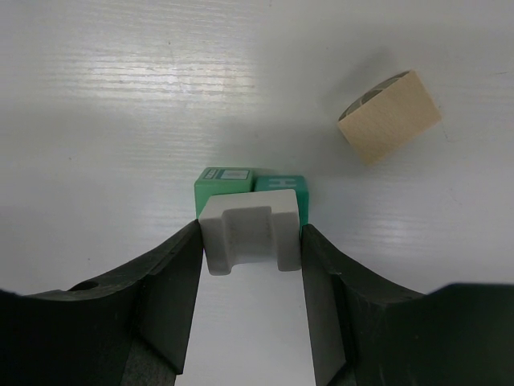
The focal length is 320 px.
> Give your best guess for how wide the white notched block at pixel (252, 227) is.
4.2 cm
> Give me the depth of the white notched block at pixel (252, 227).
14.1 cm
